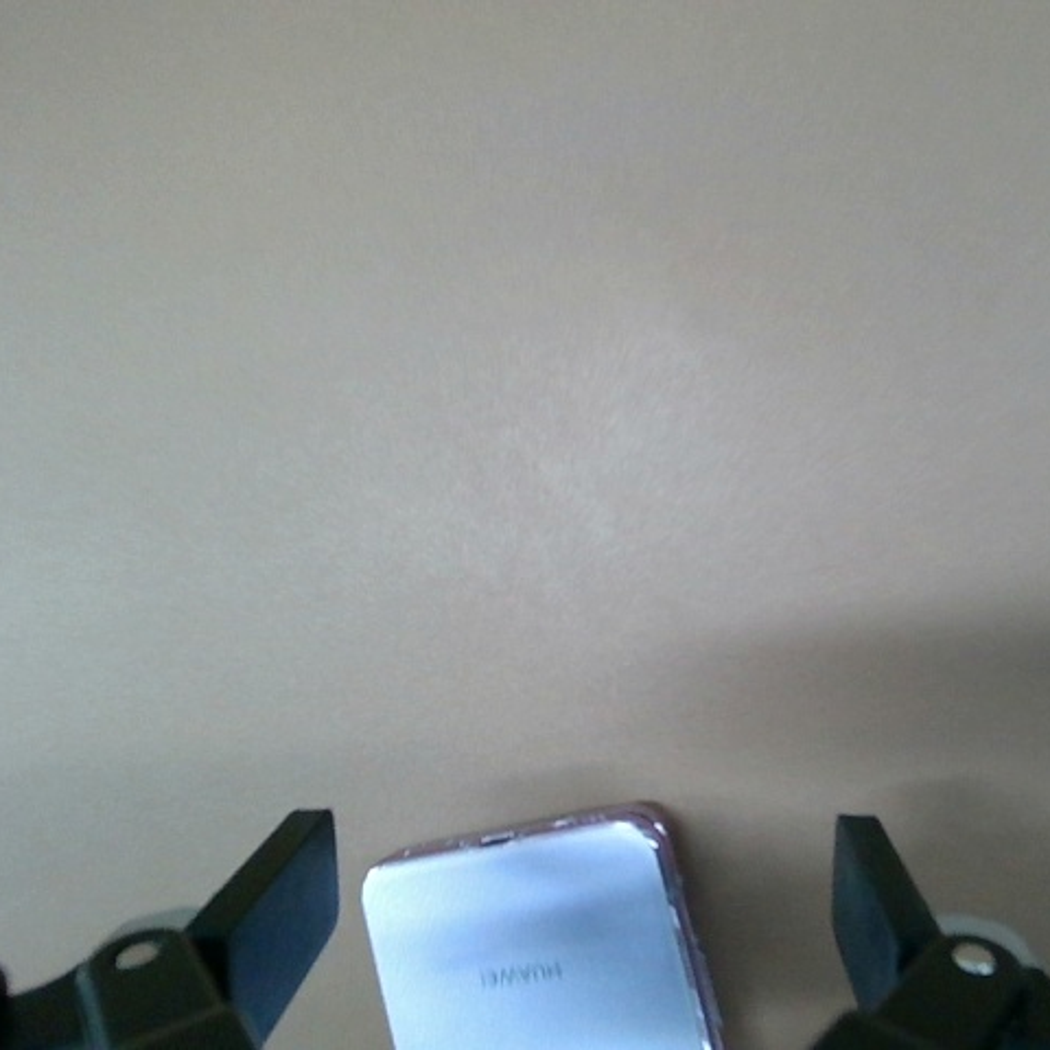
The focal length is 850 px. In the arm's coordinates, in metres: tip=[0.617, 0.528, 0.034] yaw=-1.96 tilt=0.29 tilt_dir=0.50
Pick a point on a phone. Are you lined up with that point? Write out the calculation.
Phone: at (539, 935)
Going straight down, the gripper lands at: (624, 804)
Error right in the image ≈ -0.018 m
Error up in the image ≈ -0.028 m
Image right, in the arm's axes = (cos(yaw), sin(yaw)) = (cos(-1.96), sin(-1.96)) = (-0.379, -0.925)
Image up, in the arm's axes = (-sin(yaw), cos(yaw)) = (0.925, -0.379)
Move = error right × image right + error up × image up = -0.018 × (-0.379, -0.925) + (-0.028) × (0.925, -0.379) = (-0.019, 0.027) m
Target = tip + move = (0.617, 0.528) + (-0.019, 0.027) = (0.598, 0.555) m
Distance to move = √((-0.019)² + 0.027²) = 0.033 m
Lined up (within 0.02 m)? 0.033 ≥ 0.02, so no
